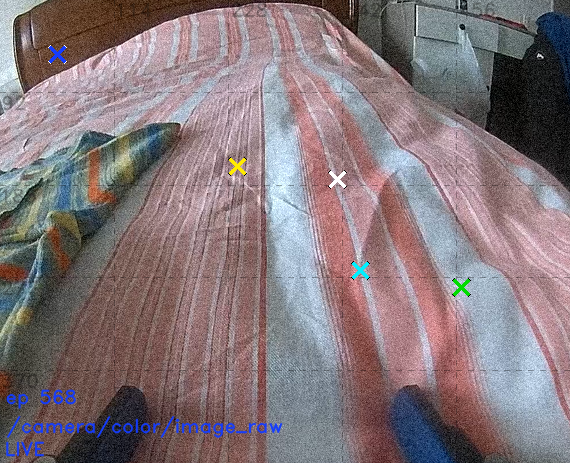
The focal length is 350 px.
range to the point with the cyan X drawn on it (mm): 140
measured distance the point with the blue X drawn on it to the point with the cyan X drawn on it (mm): 1991
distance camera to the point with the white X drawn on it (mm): 199
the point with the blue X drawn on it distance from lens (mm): 1392
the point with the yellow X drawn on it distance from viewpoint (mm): 226
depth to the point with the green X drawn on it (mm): 129
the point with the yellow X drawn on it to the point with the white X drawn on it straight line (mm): 67
